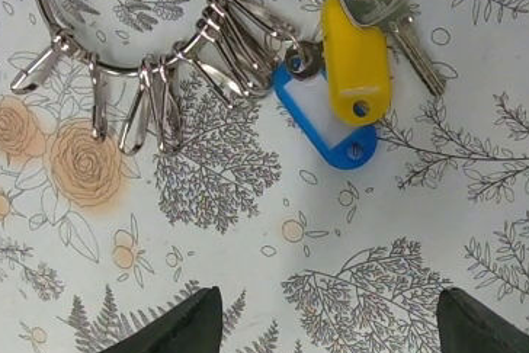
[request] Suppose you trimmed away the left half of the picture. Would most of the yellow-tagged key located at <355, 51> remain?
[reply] Yes
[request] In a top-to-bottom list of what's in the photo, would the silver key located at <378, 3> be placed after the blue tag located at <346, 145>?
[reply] No
